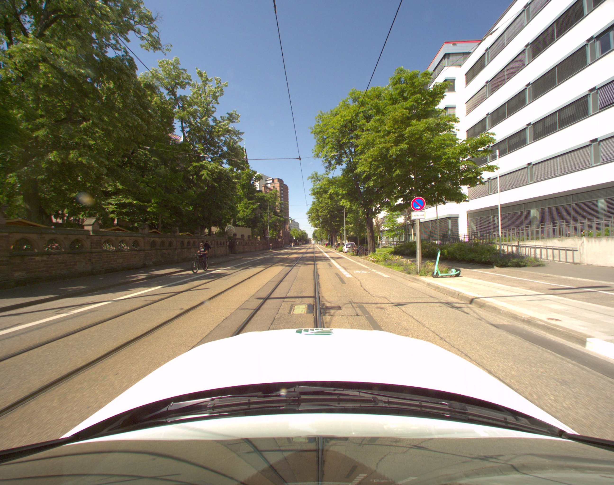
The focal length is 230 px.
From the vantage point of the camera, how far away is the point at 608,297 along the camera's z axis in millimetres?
5353

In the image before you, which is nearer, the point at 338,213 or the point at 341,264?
the point at 341,264

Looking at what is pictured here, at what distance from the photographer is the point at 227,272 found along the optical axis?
12814 mm

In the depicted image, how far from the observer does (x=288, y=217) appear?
54657 millimetres

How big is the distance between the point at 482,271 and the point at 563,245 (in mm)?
5805

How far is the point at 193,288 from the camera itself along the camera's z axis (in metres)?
8.19

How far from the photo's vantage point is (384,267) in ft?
44.0

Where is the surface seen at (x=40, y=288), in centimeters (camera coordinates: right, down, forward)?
(-1003, 174, 850)

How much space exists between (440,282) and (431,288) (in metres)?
0.52

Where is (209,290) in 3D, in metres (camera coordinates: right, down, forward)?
(-3.45, 1.65, 7.79)

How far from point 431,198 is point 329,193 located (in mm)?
9642

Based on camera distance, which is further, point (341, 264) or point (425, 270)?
point (341, 264)

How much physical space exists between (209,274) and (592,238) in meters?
18.6

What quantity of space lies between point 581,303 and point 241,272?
12.3 meters

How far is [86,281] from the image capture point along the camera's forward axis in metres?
10.0

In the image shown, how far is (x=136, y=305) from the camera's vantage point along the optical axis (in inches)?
237

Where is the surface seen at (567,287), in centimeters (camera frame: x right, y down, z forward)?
(723, 130, 648)

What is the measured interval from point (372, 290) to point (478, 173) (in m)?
7.32

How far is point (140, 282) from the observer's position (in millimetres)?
10583

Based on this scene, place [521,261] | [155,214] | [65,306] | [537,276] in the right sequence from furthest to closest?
[155,214] → [521,261] → [537,276] → [65,306]

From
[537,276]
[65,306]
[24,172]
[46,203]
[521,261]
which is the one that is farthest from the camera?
[46,203]

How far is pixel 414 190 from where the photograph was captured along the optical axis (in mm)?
11071

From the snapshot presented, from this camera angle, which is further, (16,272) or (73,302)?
(16,272)
